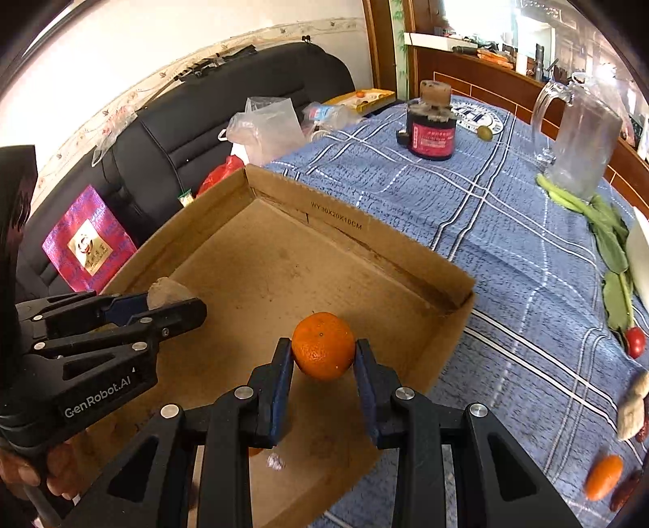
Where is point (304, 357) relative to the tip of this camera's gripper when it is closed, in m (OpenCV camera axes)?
(-0.008, -0.002, -0.023)

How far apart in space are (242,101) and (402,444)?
3.370 feet

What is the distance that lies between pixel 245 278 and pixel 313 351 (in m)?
0.093

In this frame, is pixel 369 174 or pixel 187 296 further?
pixel 369 174

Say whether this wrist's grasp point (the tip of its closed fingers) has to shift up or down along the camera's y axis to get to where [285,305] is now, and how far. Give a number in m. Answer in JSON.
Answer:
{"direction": "up", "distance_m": 0.020}

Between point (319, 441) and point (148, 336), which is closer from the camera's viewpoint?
point (148, 336)

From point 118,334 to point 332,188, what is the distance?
197 mm

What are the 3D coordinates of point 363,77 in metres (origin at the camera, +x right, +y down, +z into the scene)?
(0.225, -1.072, 0.982)

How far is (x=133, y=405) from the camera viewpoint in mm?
129

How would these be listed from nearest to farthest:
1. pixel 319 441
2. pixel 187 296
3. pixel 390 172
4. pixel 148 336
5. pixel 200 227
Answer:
pixel 148 336, pixel 319 441, pixel 187 296, pixel 200 227, pixel 390 172

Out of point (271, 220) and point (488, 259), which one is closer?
point (488, 259)

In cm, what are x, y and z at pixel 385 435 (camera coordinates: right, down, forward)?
(1.9, 4.6, 6.2)

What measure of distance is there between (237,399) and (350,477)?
6.4cm

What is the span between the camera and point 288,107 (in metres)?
0.579

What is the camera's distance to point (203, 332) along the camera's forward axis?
0.156 metres

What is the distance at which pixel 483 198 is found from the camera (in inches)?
7.63

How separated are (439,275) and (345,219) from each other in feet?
0.222

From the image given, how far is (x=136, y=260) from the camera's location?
0.161 metres

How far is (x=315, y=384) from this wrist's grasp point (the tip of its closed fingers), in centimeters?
2.3

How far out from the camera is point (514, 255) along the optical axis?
13.9cm

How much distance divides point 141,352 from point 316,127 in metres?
0.849

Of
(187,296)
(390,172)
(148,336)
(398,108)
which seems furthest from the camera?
(398,108)

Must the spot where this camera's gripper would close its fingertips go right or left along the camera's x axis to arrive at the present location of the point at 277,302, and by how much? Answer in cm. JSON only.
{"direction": "left", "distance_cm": 2.9}

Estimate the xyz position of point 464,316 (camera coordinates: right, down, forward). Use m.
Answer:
(0.073, 0.018, 0.111)

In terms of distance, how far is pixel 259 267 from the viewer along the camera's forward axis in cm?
18.0

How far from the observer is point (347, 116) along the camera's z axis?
2.302ft

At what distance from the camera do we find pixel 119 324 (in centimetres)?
11.8
